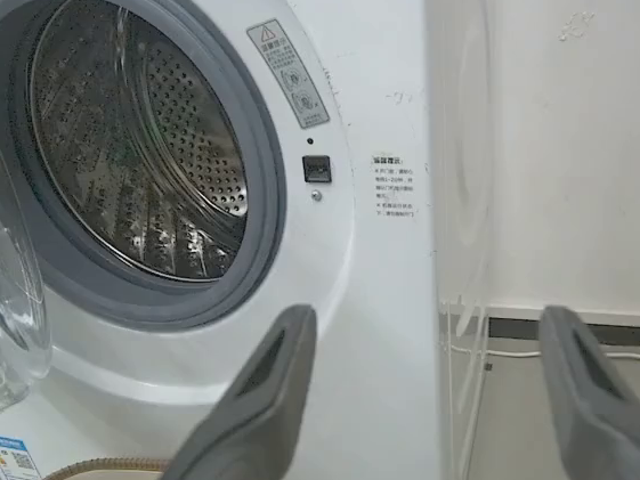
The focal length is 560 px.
pixel 415,338 distance to camera (cm) = 46.5
Euclidean distance pixel 440,306 to pixel 304,478 (cm) = 26.2
pixel 440,306 depth (from camera) (cm) = 45.3
